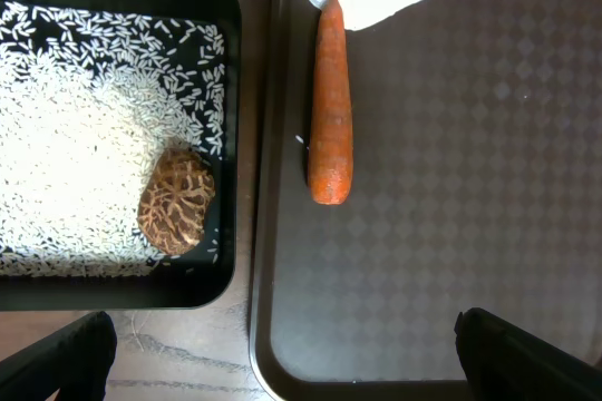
the carrot at <330, 168> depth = 0.223 meters
jaw tip to the black tray at <184, 284> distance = 0.155 meters
L/R offset to the carrot at <330, 168> = 0.027 meters right
